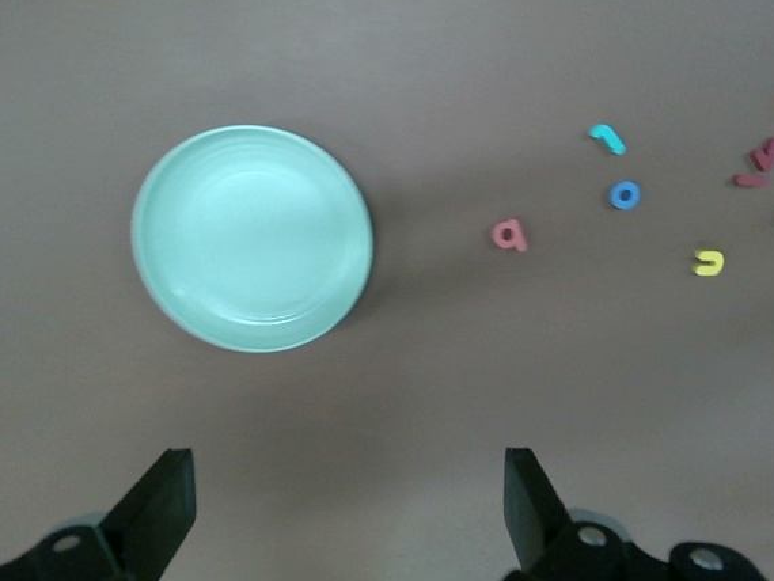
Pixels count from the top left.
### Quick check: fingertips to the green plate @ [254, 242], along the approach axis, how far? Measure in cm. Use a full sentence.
Ignoring sideways offset, the green plate @ [254, 242] is ahead of the fingertips along the approach axis by 30.6 centimetres.

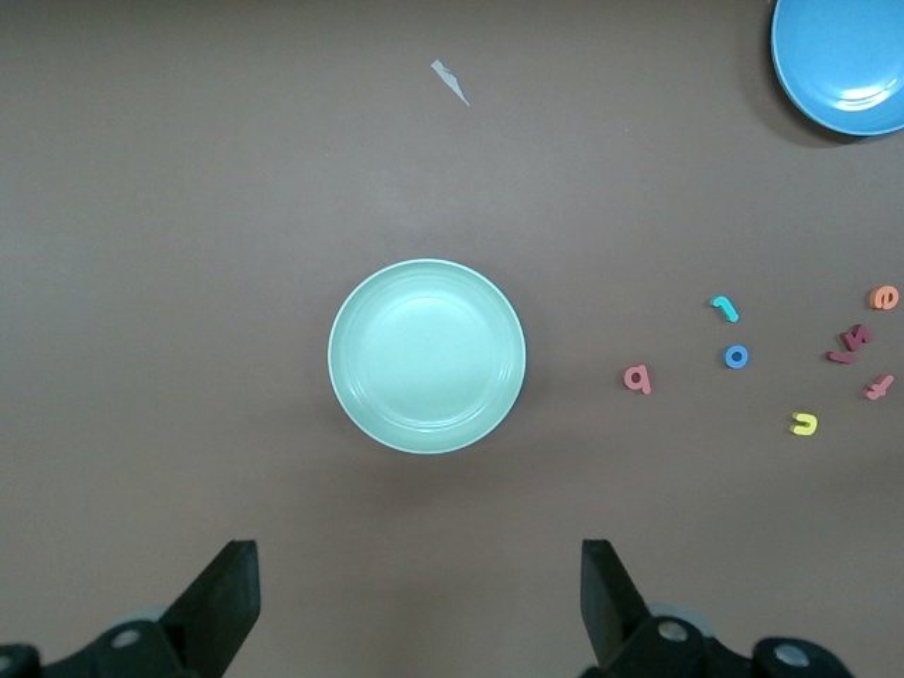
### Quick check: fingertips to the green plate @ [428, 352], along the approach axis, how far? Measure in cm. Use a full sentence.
Ignoring sideways offset, the green plate @ [428, 352] is ahead of the fingertips along the approach axis by 40.8 centimetres.

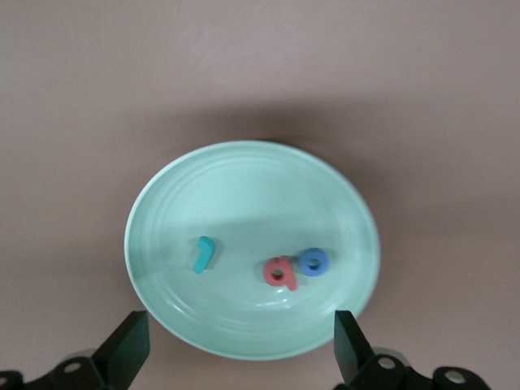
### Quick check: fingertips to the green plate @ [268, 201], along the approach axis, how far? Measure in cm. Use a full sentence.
Ignoring sideways offset, the green plate @ [268, 201] is ahead of the fingertips along the approach axis by 9.2 centimetres.

